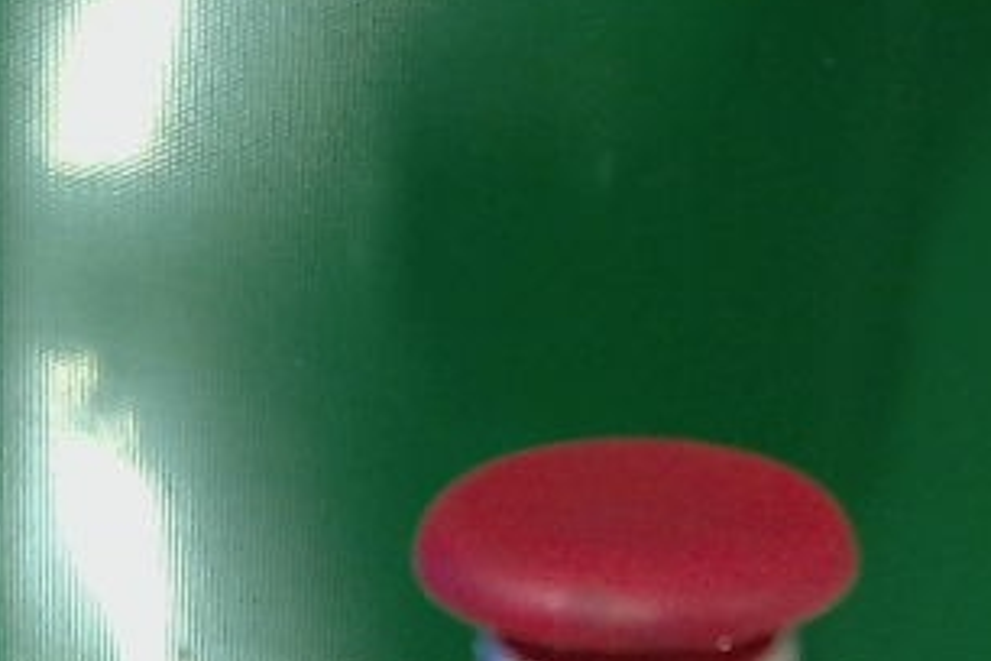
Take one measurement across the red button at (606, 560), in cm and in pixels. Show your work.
Actual span ≈ 4.3 cm
Edge pixels: (416, 560), (856, 560)
Apparent span = 856 - 416 = 440 px
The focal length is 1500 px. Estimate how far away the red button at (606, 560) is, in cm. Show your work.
Depth = focal length * actual span / apparent span = 1500 * 4.3 / 440 = 14.7 cm
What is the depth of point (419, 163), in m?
0.220
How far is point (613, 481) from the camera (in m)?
0.156
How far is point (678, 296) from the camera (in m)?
0.225
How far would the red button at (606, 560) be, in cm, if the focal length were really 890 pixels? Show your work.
Depth = focal length * actual span / apparent span = 890 * 4.3 / 440 = 8.7 cm
